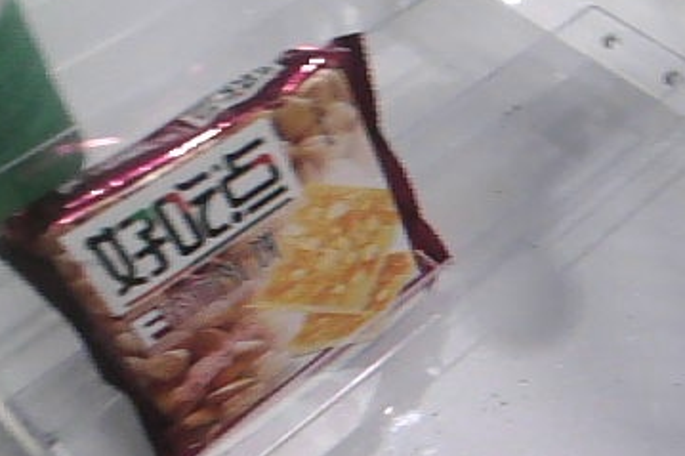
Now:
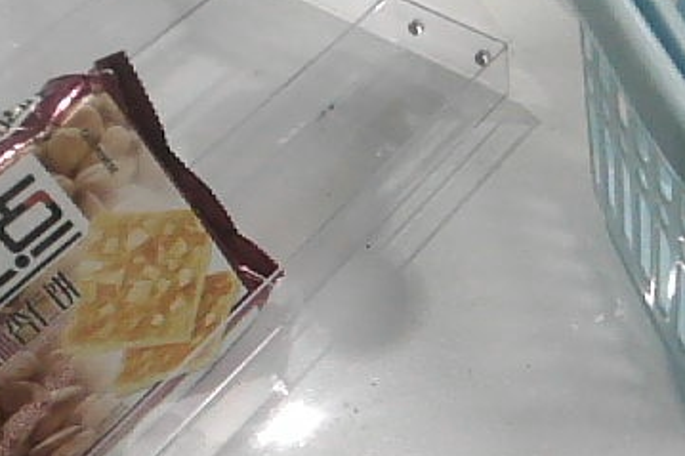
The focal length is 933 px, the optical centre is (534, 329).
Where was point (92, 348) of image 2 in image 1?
[279, 307]
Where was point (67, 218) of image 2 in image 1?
[283, 182]
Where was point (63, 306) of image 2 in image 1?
[263, 264]
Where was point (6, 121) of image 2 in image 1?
[245, 84]
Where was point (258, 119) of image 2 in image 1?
[442, 111]
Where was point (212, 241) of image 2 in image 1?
[399, 222]
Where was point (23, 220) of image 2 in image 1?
[246, 179]
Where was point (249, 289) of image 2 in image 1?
[421, 272]
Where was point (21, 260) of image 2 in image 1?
[237, 216]
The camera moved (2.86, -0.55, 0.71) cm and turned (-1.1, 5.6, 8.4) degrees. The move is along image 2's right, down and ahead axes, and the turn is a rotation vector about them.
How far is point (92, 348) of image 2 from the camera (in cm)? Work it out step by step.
Same point in image 1: (279, 307)
Lens distortion: small
Corrected for the turn = (279, 307) rotated by (1.1, -5.6, -8.4) degrees = (176, 334)
Shift in x = 176 - 92 = 84 px
Pixels from centre = 176 - 534 = -358 px
Depth = (focal length · move right - pixels from centre · move ahead) / shift = (933 · 2.86 - (-358) · 0.71) / 84 = (2668.38 - (-254.18)) / 84 = 2922.56 / 84 = 34.8 cm
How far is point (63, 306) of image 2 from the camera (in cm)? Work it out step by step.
Same point in image 1: (263, 264)
Lens distortion: small
Corrected for the turn = (263, 264) rotated by (1.1, -5.6, -8.4) degrees = (153, 292)
Shift in x = 153 - 63 = 90 px
Pixels from centre = 153 - 534 = -381 px
Depth = (focal length · move right - pixels from centre · move ahead) / shift = (933 · 2.86 - (-381) · 0.71) / 90 = (2668.38 - (-270.51)) / 90 = 2938.89 / 90 = 32.7 cm
